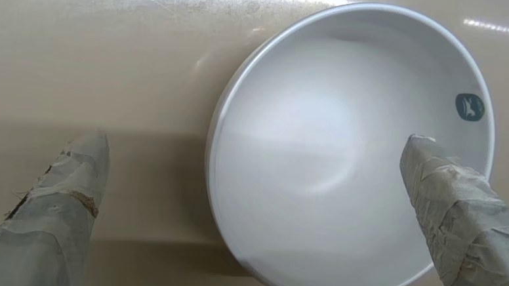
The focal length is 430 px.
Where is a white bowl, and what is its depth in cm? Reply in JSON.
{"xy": [356, 81], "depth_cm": 19.4}
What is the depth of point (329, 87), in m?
0.199
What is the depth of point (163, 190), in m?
0.216
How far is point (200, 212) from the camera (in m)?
0.222
